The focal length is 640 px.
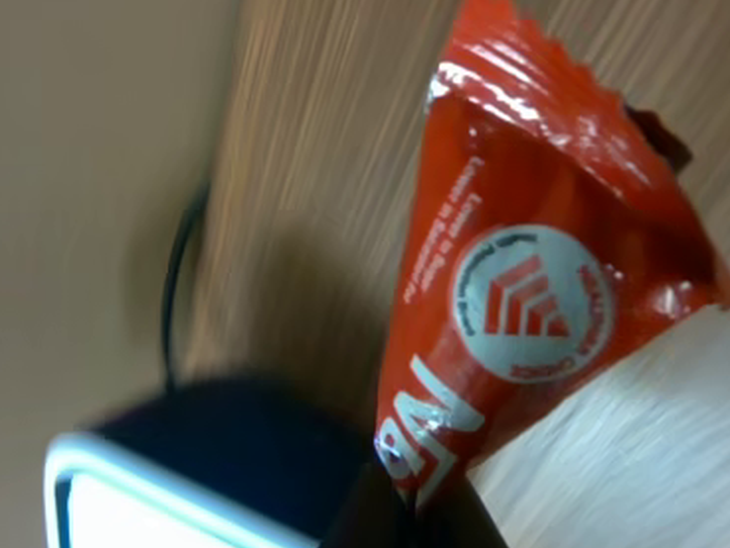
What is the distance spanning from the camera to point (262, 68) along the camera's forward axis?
23.2 centimetres

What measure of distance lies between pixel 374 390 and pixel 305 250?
0.058 metres

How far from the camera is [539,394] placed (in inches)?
2.74

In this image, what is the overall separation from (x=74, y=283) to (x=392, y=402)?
20.9 centimetres

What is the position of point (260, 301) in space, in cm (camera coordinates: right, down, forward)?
(-4.3, 1.1, 27.3)

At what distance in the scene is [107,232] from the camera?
0.824 feet

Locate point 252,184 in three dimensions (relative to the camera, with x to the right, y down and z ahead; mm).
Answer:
(-44, -35, 255)

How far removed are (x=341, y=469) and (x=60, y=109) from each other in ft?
0.479

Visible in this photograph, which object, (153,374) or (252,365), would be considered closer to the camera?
(252,365)

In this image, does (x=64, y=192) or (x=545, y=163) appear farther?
(x=64, y=192)

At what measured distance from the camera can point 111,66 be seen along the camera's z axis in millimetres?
212

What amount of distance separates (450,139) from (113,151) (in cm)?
18.6

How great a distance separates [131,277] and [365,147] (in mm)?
125

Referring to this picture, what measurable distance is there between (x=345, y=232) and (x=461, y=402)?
0.160m

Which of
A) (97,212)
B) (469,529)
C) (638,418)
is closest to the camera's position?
(469,529)

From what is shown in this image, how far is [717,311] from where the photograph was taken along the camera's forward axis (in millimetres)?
150

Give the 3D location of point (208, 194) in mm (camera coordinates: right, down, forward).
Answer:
(-66, -34, 277)

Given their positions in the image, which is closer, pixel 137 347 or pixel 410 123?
pixel 410 123

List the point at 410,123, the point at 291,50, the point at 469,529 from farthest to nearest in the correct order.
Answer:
the point at 291,50 → the point at 410,123 → the point at 469,529

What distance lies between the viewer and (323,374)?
258 mm

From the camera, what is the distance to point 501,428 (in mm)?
72

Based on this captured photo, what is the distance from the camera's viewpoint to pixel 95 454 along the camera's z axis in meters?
0.206

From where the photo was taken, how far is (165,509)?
0.654ft
